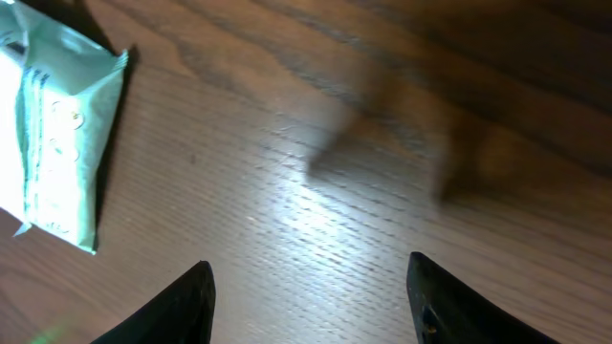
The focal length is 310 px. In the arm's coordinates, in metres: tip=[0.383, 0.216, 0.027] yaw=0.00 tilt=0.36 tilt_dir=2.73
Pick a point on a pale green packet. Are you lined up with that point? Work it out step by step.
Pale green packet: at (69, 92)
Spot straight below the gripper: (333, 230)
Gap right in the image ≈ -0.106 m
Gap up in the image ≈ 0.055 m
Image right, in the arm's axes = (cos(yaw), sin(yaw)) = (cos(0.00), sin(0.00)) = (1.000, 0.000)
Image up, in the arm's axes = (-sin(yaw), cos(yaw)) = (0.000, 1.000)
Move = gap right × image right + gap up × image up = -0.106 × (1.000, 0.000) + 0.055 × (0.000, 1.000) = (-0.106, 0.055) m
New position = tip + move = (0.383, 0.216) + (-0.106, 0.055) = (0.277, 0.271) m
Length of the move = √((-0.106)² + 0.055²) = 0.119 m
Lined up (within 0.02 m)? 0.119 ≥ 0.02, so no
